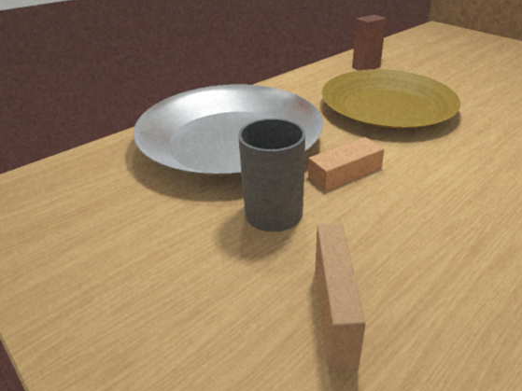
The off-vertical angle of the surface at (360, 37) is 0°.
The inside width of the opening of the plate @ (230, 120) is 0.251 meters.
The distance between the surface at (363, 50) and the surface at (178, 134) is 0.396 meters.
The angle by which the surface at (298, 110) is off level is 36°.
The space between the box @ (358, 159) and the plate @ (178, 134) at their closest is 0.010 meters.
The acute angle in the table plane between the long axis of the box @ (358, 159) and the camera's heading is 62°.
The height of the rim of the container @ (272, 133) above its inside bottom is 0.096 meters.
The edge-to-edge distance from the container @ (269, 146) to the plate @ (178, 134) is 0.008 meters.
